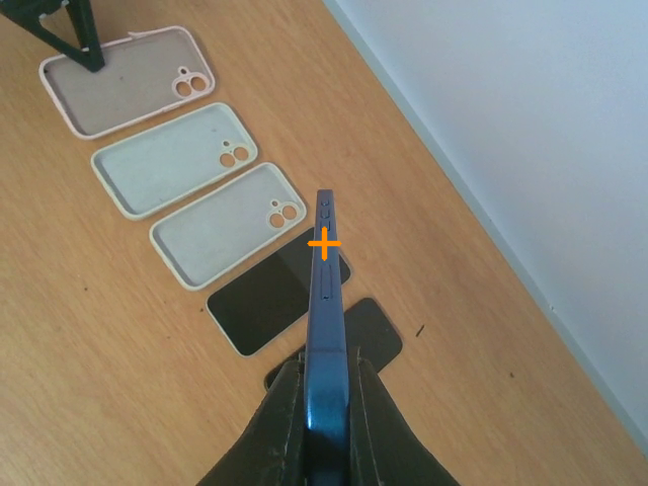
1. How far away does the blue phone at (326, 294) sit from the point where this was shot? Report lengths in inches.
Depth: 4.2 inches.
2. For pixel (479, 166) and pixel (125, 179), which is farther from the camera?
I'd go with pixel (479, 166).
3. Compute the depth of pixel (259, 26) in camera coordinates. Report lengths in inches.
I'd estimate 19.0 inches.
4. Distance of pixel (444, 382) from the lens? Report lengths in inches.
It's about 17.7 inches away.
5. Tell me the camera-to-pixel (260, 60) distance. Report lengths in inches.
18.5 inches or so.
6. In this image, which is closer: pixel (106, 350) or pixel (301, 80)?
It looks like pixel (106, 350) is nearer.
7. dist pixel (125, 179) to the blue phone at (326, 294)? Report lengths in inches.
About 13.2 inches.
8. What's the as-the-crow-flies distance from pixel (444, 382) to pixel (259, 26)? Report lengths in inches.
Looks like 18.7 inches.
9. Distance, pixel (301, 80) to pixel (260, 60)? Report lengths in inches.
~2.1 inches
